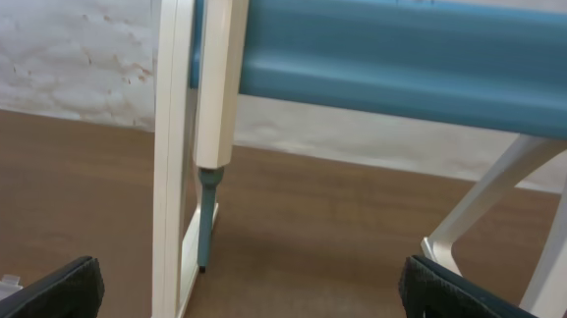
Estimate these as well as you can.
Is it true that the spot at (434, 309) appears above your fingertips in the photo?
No.
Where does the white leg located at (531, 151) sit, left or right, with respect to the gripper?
I'd say right.
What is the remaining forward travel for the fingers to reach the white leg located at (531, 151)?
15.6 cm ahead.
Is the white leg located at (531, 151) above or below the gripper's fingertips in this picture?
The white leg located at (531, 151) appears above the gripper's fingertips in the picture.
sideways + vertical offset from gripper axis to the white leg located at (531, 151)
Shift 21.8 cm to the right and 3.8 cm down.
